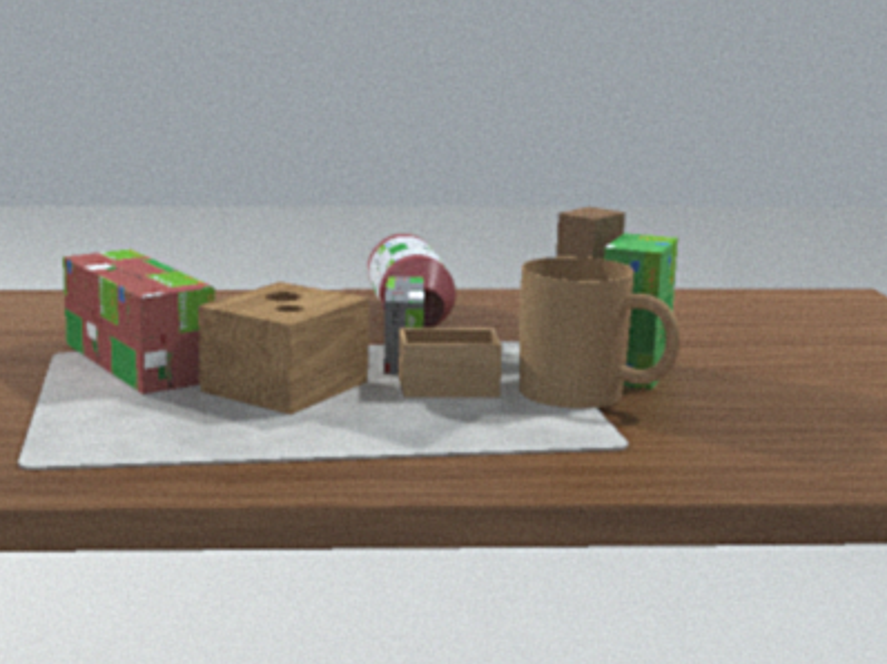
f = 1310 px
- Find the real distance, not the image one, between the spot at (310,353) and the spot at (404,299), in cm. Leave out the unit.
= 10.8
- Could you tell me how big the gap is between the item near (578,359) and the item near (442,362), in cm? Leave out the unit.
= 1.5
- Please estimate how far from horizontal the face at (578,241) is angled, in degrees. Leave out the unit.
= 90
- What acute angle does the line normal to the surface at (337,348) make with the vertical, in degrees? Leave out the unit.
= 90
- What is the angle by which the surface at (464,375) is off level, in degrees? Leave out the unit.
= 90
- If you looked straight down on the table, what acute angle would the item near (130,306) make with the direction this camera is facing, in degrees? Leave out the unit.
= 37
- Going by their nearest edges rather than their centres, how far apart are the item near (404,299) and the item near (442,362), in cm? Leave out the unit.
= 0.8
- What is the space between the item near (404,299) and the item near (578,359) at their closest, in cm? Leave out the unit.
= 7.4
